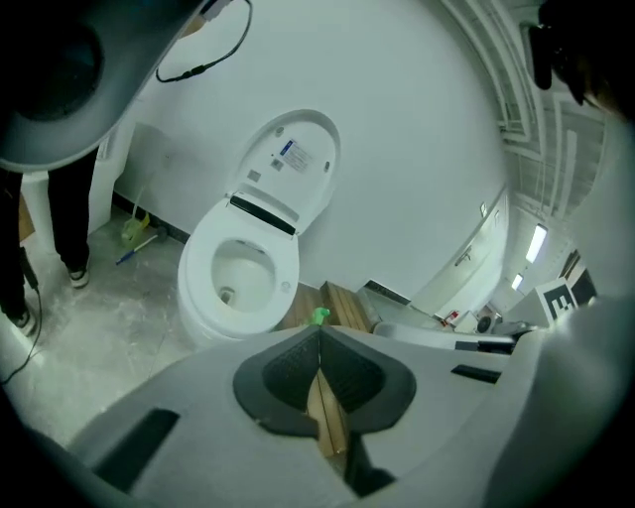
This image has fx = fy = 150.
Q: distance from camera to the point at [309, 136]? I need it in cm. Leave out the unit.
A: 59.2
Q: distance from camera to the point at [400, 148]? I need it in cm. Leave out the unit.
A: 72.3
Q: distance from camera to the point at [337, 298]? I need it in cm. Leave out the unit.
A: 103.9
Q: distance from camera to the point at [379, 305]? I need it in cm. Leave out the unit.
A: 119.3
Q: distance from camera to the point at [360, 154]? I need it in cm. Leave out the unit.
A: 71.3
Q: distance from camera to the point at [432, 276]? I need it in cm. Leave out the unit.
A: 142.9
